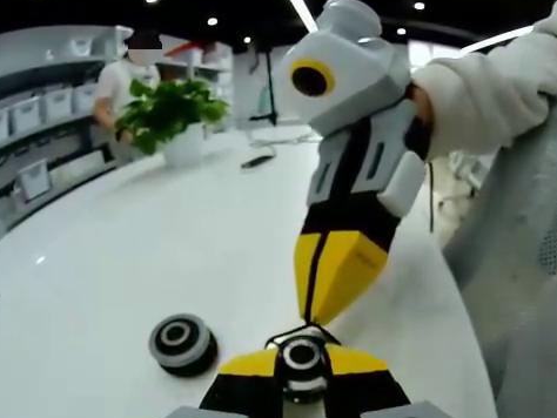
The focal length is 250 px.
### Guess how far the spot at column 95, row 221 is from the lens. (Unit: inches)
Its depth is about 16.0 inches.

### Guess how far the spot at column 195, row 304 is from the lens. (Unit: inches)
Its depth is about 7.3 inches.

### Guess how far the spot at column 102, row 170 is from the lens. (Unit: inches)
Its depth is about 79.6 inches.

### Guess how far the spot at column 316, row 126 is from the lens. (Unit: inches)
Its depth is about 6.7 inches.

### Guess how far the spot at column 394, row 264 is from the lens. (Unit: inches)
Its depth is about 8.2 inches.

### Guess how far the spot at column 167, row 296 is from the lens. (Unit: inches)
Its depth is about 7.7 inches.

